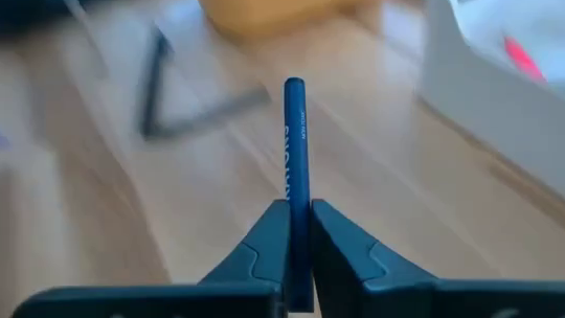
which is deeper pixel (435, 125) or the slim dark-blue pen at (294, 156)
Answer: pixel (435, 125)
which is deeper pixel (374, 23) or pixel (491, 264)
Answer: pixel (374, 23)
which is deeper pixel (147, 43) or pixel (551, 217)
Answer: pixel (147, 43)
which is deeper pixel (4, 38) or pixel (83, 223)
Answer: pixel (4, 38)
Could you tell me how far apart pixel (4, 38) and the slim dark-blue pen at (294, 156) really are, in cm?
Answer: 40.7 cm
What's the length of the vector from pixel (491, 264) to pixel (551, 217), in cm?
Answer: 4.5 cm
